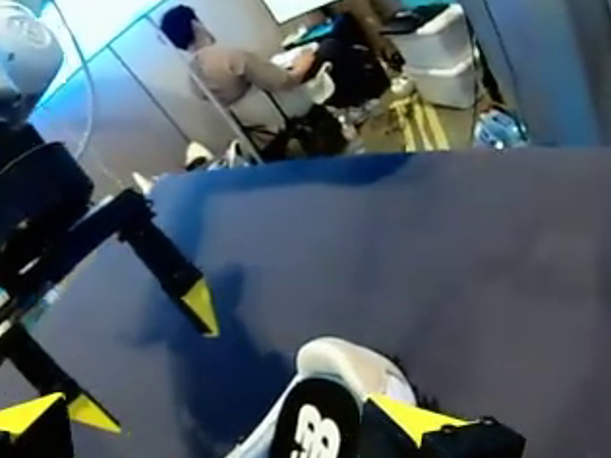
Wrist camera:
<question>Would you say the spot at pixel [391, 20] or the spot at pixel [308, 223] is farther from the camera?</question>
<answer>spot at pixel [391, 20]</answer>
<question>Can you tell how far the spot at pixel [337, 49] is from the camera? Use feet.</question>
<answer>7.1</answer>
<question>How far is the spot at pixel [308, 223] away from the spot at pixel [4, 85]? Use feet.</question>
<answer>1.3</answer>
